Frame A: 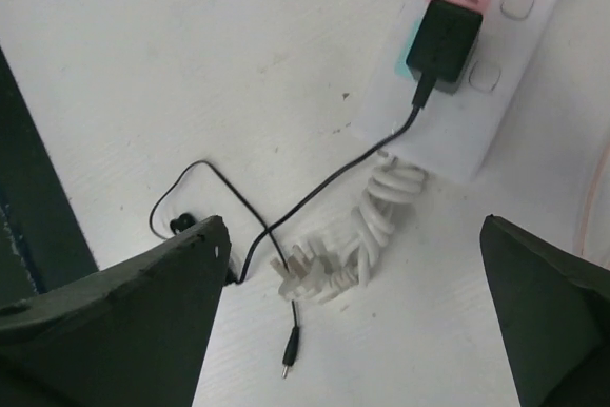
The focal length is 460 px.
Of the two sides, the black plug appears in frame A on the right.
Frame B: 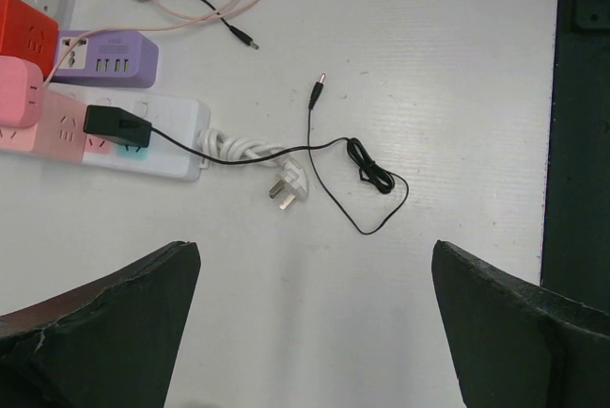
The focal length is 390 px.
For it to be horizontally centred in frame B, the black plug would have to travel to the right.
